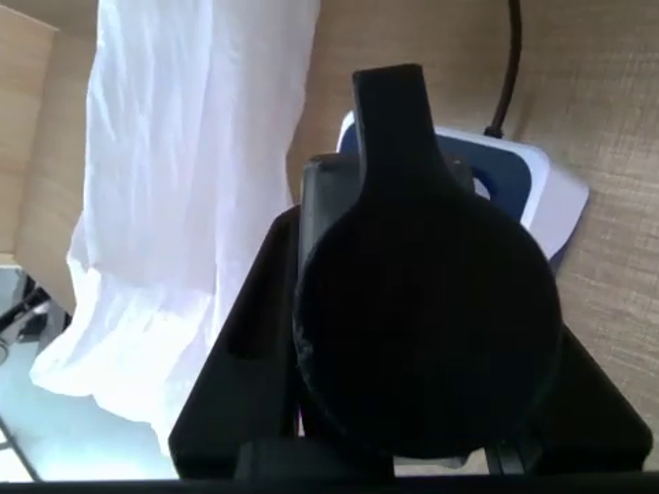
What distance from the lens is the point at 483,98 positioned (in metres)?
0.221

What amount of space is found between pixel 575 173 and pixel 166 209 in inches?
7.73

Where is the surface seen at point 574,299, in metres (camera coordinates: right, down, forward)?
(0.104, 0.022, 0.189)

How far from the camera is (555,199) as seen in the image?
0.177 m

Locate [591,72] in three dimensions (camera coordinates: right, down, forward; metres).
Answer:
(0.114, -0.076, 0.193)

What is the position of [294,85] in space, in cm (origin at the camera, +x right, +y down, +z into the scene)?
(-2.2, -10.0, 27.8)

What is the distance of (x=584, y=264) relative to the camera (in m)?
0.188

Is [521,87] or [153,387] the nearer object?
[521,87]

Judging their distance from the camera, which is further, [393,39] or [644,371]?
[393,39]

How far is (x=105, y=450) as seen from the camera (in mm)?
1724

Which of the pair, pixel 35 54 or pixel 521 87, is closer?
pixel 521 87

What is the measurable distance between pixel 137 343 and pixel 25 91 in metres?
0.523

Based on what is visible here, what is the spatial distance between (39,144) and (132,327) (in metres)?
0.486

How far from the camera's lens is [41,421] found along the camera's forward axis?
2111 mm

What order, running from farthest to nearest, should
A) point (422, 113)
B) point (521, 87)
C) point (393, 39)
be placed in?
1. point (393, 39)
2. point (521, 87)
3. point (422, 113)

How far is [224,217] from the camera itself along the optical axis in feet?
0.826

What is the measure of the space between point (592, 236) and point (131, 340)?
0.235 metres

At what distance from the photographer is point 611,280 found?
0.181 meters

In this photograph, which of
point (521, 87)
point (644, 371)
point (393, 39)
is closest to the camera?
point (644, 371)

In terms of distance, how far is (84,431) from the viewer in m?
1.844

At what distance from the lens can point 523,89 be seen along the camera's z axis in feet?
0.689

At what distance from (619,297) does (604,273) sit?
0.011 metres

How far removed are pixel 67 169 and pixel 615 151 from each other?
1.805 ft
